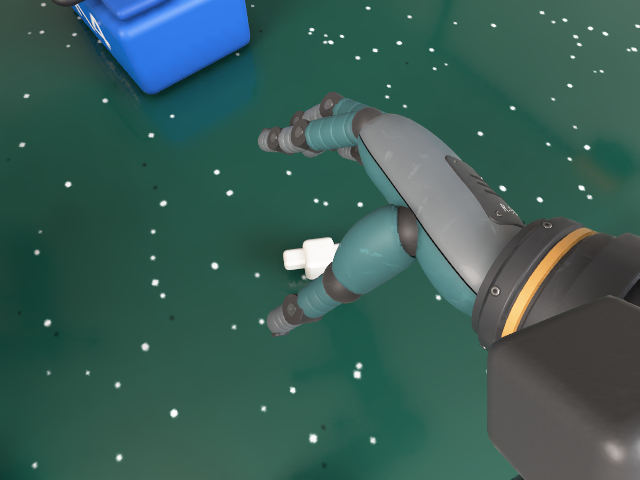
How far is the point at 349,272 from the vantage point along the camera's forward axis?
0.612 feet

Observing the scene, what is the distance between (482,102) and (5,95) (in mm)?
558

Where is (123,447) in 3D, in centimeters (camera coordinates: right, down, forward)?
(-15.8, 16.7, 33.3)

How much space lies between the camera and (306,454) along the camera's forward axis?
13.14 inches

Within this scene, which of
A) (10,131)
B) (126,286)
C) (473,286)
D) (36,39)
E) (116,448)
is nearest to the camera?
(473,286)

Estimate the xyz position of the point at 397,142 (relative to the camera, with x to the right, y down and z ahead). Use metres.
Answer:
(0.034, -0.042, 0.179)

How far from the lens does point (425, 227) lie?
164 mm

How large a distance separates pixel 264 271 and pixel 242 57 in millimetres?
285

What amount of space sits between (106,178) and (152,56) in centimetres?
13.8

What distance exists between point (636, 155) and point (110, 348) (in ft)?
1.905

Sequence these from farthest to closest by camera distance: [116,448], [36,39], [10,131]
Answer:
[36,39]
[10,131]
[116,448]

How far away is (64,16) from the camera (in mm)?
537

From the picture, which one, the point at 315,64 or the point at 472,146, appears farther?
the point at 315,64

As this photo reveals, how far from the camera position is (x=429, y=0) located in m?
0.566

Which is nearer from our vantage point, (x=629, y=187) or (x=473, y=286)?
(x=473, y=286)

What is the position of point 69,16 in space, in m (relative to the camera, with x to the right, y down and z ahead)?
(-0.325, -0.290, 0.537)

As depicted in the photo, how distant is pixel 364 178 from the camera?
0.444 metres

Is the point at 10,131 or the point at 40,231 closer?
the point at 40,231

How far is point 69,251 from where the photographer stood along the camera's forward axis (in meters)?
0.402

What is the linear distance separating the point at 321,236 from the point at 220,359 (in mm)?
149

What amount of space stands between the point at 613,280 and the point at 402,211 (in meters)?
0.077

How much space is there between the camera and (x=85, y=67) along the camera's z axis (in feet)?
1.644

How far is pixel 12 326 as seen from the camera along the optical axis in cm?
37.1
